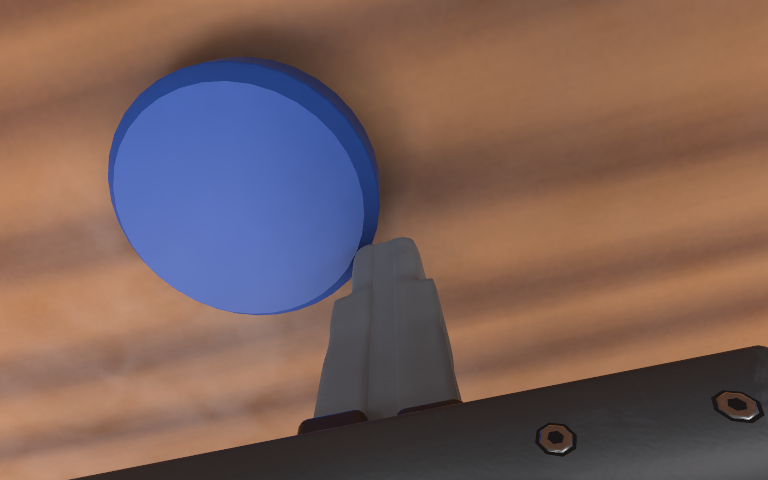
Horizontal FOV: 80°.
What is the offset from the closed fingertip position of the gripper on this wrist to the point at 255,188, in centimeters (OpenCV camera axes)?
(-4.3, -2.5, -0.9)

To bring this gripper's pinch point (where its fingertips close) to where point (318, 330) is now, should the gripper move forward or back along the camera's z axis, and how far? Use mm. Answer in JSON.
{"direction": "forward", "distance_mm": 45}

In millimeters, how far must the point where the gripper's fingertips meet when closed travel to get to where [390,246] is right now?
12

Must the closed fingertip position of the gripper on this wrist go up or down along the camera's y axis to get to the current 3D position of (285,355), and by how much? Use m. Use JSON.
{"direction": "down", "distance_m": 0.043}

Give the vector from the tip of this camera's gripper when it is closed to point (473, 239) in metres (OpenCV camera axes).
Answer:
(0.033, -0.009, 0.026)

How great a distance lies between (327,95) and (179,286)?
0.275 ft

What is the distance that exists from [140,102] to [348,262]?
0.263 feet

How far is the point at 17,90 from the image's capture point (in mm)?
154

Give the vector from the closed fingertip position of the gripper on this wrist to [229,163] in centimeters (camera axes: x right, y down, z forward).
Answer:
(-5.0, -3.3, -1.2)

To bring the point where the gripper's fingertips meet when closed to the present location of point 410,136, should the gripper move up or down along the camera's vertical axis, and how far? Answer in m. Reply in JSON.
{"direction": "up", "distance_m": 0.046}

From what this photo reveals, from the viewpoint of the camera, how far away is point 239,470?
2.49 inches

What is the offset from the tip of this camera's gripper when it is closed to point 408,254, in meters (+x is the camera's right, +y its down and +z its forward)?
(0.005, -0.005, -0.018)

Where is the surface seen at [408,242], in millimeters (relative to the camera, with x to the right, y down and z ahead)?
(8, 1, 142)

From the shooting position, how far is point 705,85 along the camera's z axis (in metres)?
0.15

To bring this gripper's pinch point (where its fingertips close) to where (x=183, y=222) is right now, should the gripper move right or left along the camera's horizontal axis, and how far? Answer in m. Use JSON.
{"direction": "left", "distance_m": 0.068}

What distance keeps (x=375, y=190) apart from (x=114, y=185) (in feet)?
0.27

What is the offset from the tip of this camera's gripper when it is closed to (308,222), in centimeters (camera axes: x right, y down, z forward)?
(-2.7, -1.5, -0.4)

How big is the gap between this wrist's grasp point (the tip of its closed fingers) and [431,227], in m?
0.03

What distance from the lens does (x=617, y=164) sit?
0.17m

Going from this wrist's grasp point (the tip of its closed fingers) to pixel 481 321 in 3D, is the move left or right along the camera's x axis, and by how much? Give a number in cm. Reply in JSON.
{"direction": "right", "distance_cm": 3.9}
